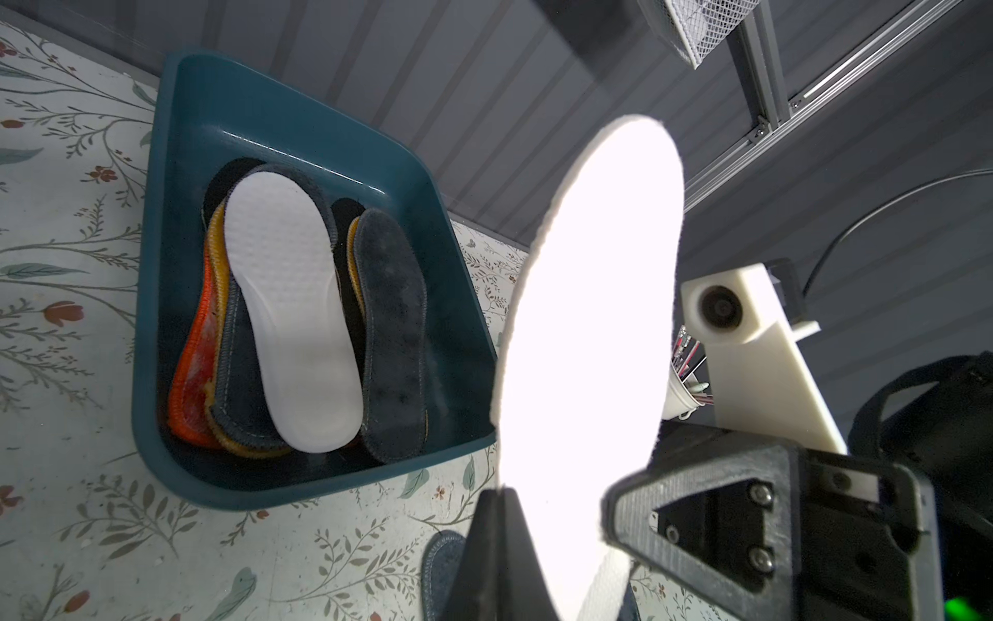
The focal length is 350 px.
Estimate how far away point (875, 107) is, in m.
0.547
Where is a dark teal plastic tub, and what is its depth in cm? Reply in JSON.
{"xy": [229, 113], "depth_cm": 32.8}
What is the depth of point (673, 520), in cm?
14.0
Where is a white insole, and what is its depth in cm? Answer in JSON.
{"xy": [277, 240], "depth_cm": 26.3}
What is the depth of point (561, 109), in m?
0.503
